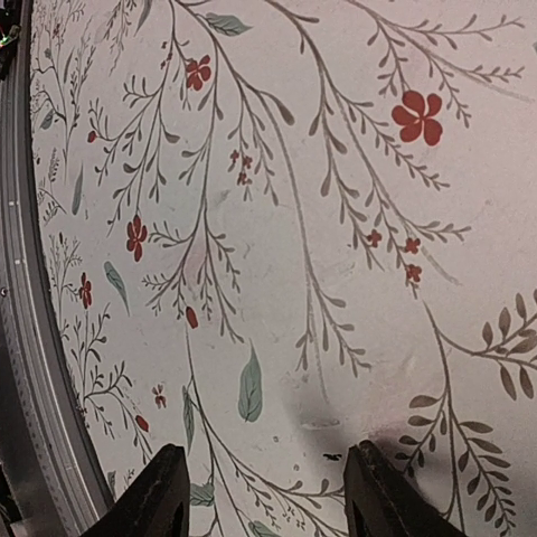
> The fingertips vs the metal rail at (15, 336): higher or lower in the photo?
lower
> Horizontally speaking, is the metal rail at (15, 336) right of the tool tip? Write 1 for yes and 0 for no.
0
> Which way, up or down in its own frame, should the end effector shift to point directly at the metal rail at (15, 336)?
down
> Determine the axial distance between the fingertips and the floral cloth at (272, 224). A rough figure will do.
4cm
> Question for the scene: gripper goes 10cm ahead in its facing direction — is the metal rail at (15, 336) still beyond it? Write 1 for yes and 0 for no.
1
